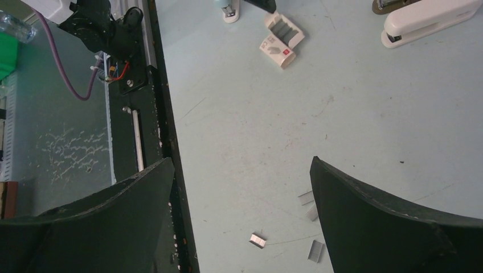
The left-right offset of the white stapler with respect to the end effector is 21.9cm to the right.
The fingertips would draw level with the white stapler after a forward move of 21.2cm.
